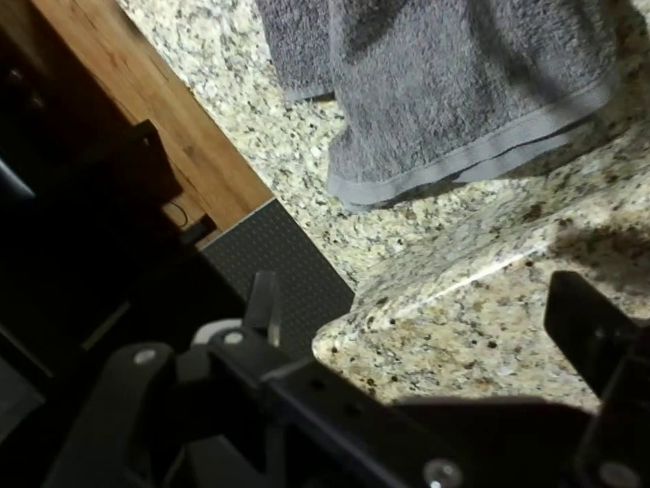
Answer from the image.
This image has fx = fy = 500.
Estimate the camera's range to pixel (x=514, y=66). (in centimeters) 28.5 cm.
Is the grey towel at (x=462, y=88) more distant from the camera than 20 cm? Yes.
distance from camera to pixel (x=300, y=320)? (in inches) 66.5 in.
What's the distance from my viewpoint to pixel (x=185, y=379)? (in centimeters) 10.9 cm.
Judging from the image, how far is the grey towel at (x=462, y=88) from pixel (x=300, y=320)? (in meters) 1.449 m.
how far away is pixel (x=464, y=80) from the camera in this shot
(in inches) 11.5 in.
